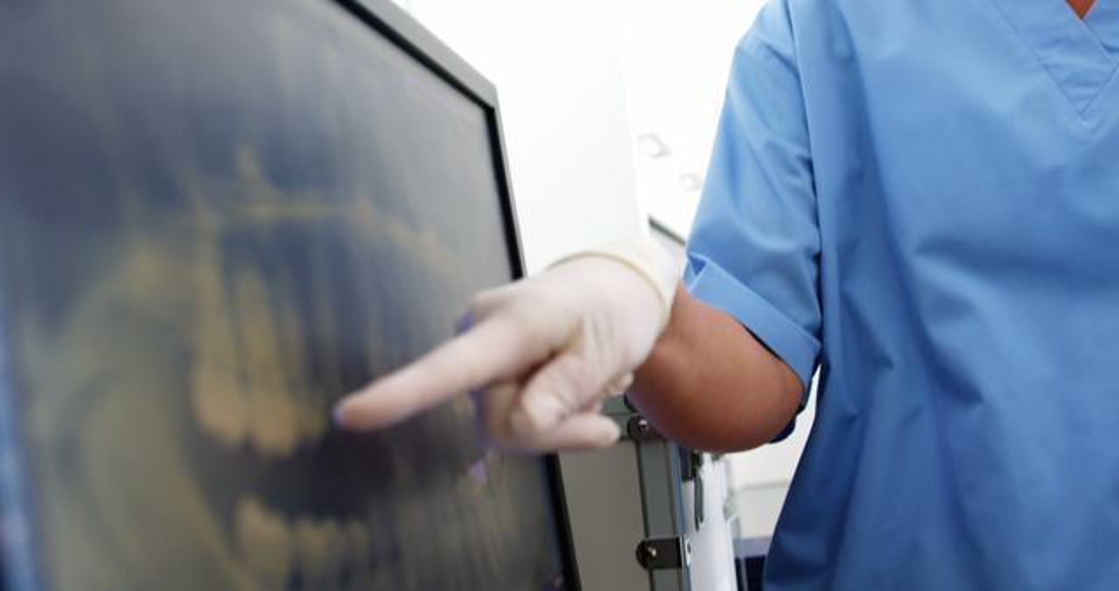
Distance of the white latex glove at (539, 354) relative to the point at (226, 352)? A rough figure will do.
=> 16 centimetres.
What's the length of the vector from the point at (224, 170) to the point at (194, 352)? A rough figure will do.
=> 11 centimetres.
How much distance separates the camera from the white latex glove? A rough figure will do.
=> 68 centimetres.
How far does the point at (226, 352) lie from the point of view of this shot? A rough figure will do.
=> 66 centimetres.
